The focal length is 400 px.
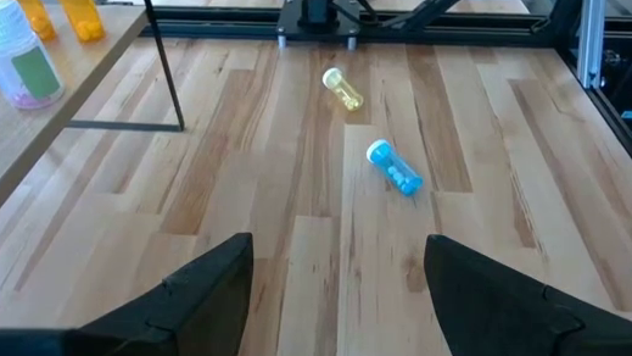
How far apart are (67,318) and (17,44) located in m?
0.21

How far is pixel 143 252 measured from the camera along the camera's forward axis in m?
0.35

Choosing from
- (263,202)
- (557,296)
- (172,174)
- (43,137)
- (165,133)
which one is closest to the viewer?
(557,296)

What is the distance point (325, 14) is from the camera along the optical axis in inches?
23.52

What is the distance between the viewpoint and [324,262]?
0.35 metres

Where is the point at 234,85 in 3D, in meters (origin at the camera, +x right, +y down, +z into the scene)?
(-0.112, -0.126, 0.541)

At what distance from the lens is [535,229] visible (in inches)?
14.64

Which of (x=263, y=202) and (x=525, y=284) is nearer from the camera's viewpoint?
(x=525, y=284)

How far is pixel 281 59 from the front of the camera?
1.929 feet

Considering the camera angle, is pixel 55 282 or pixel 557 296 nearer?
pixel 557 296

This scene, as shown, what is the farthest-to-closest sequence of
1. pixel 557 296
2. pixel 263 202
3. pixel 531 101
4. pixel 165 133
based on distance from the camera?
pixel 531 101
pixel 165 133
pixel 263 202
pixel 557 296

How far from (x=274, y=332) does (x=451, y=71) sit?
43.8 centimetres

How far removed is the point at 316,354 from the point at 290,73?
38.9 centimetres

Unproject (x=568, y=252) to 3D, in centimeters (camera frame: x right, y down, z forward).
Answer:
(22.7, 6.7, 35.3)

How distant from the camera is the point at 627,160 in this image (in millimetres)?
437

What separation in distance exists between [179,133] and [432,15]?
40.2 cm

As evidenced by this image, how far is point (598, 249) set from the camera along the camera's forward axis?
35.7cm

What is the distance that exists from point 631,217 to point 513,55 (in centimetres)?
31.0

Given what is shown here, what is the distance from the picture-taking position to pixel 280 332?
1.000 ft

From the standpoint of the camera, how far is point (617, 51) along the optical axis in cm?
59.8

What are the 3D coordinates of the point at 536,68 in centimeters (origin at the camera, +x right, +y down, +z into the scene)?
(31.6, -15.6, 56.9)

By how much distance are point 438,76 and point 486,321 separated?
0.53m

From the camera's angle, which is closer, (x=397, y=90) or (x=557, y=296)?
(x=557, y=296)
